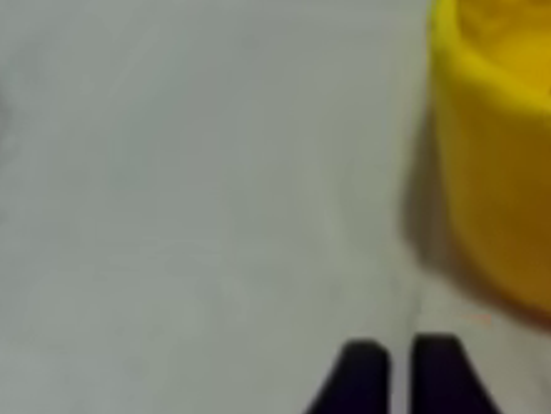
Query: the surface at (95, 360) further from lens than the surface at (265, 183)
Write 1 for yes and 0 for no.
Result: 0
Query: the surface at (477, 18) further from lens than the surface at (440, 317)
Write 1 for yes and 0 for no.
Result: 1
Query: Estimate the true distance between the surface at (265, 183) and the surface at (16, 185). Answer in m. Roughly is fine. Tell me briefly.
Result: Approximately 0.10 metres.
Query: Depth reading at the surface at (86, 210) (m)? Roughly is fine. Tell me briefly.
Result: That's 0.38 metres.
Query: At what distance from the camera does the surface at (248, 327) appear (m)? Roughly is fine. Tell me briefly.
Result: About 0.34 metres from the camera.
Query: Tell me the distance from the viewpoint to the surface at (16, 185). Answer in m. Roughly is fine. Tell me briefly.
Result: It's about 0.39 metres away.
